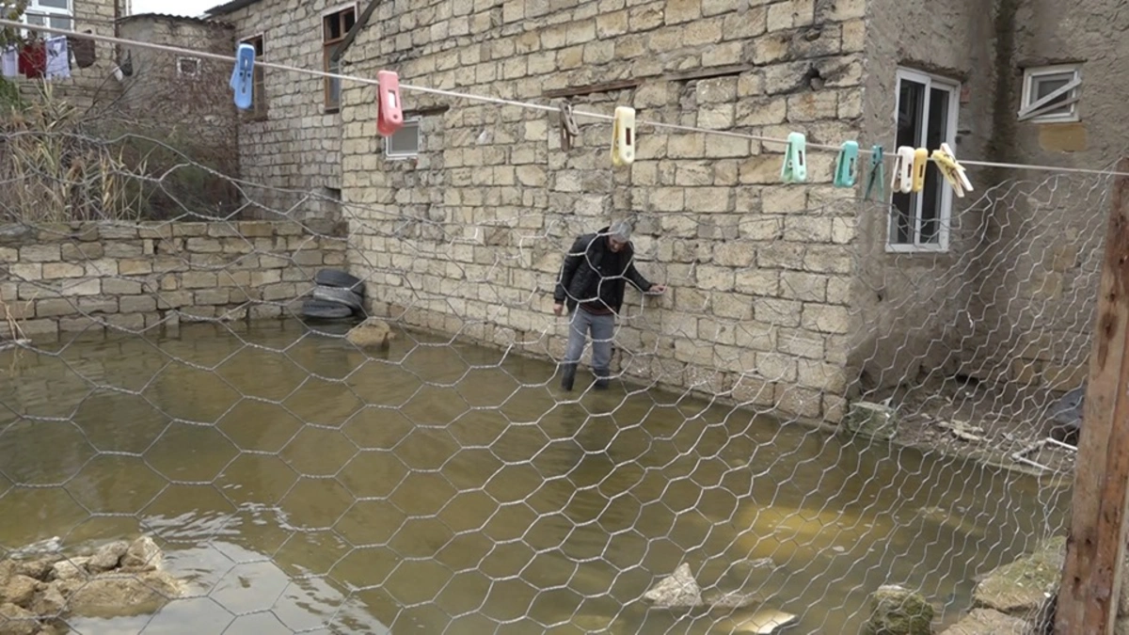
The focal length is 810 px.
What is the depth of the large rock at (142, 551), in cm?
360.5
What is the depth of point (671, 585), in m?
3.387
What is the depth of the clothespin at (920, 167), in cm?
344.1
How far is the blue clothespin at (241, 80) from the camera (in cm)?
207.0
